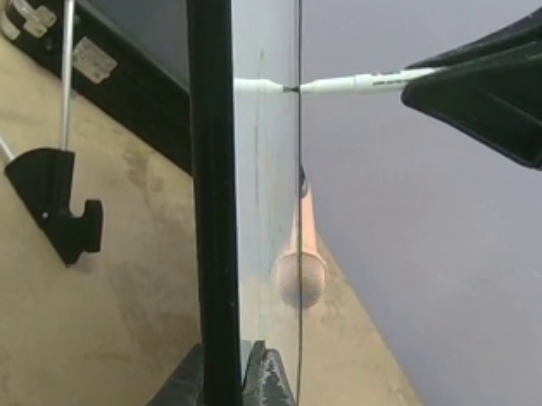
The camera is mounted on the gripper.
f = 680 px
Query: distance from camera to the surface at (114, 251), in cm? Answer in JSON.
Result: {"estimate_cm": 43.9}
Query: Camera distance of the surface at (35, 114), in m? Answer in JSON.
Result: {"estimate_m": 0.467}
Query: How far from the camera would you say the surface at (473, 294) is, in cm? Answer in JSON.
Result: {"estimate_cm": 72.1}
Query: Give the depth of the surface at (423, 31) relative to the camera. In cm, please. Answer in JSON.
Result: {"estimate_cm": 76.1}
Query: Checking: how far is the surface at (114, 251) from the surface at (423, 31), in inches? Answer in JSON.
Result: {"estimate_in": 18.7}
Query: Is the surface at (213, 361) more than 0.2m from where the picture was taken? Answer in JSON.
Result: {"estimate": false}
